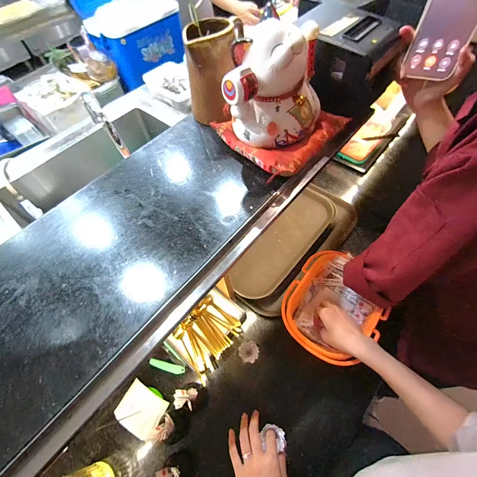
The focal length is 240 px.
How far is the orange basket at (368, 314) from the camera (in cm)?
55.0
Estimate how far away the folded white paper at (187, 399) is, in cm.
49.4
